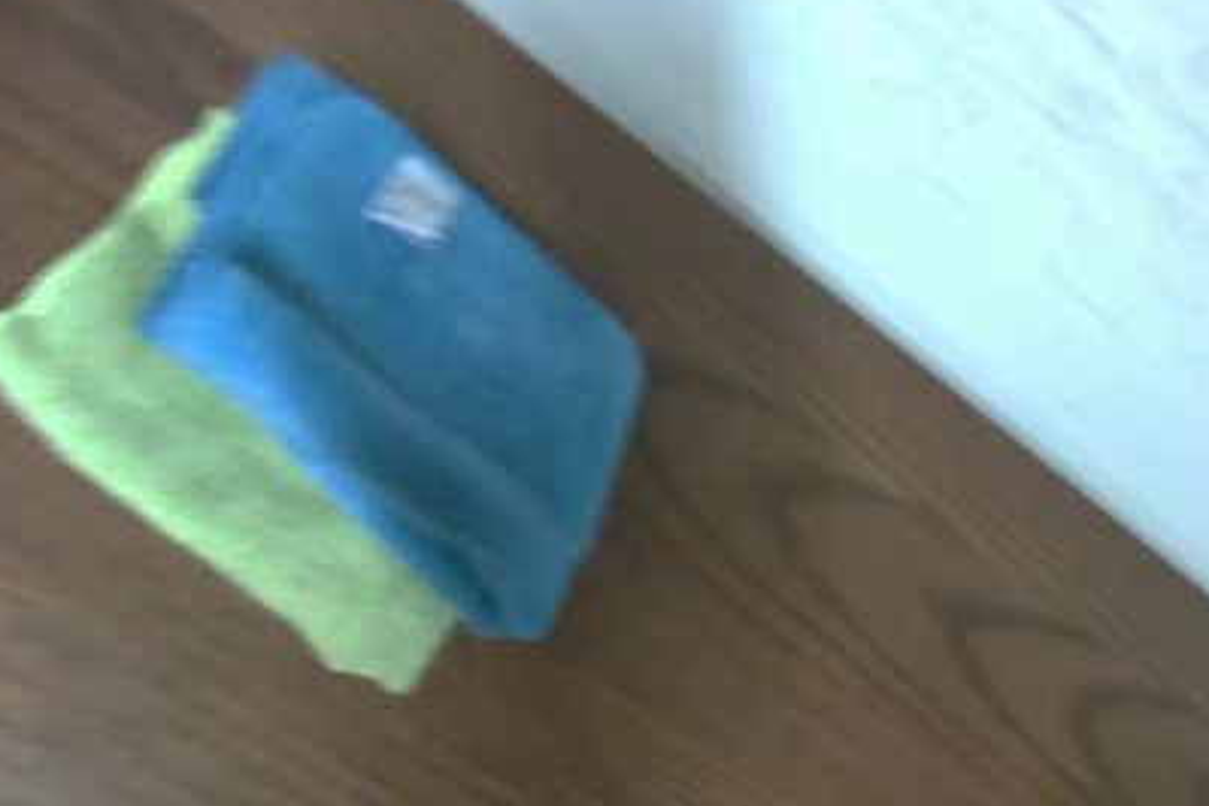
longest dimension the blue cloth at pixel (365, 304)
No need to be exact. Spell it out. one hundred fifty-five millimetres
